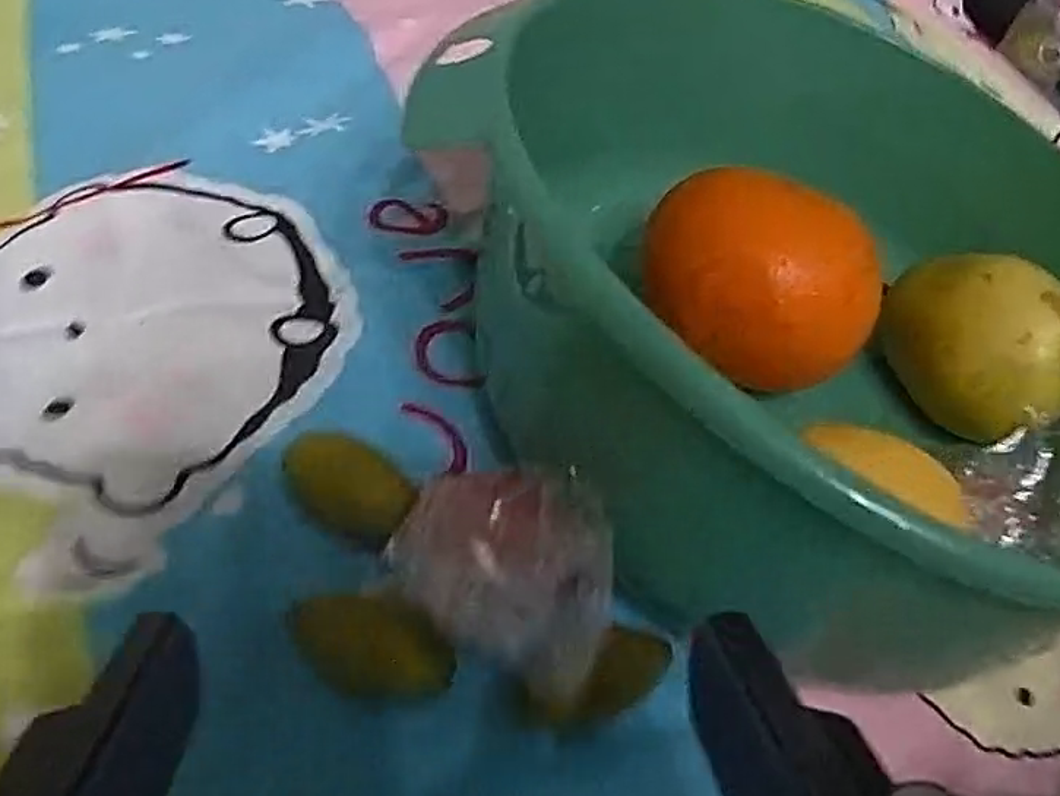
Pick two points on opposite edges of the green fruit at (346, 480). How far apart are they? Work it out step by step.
Actual size ≈ 1.9 cm
Endpoints: (318, 525), (369, 445)
Size in the image = √((369 - 318)² + (525 - 445)²) = 95 px
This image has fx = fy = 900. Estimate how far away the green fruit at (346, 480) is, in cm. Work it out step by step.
Depth = focal length · actual size / size in the image = 900 · 1.9 / 95 = 18.0 cm
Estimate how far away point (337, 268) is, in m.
0.23
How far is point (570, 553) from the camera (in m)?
0.15
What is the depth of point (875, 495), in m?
0.12
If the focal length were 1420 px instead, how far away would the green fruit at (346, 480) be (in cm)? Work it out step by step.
Depth = focal length · actual size / size in the image = 1420 · 1.9 / 95 = 28.4 cm
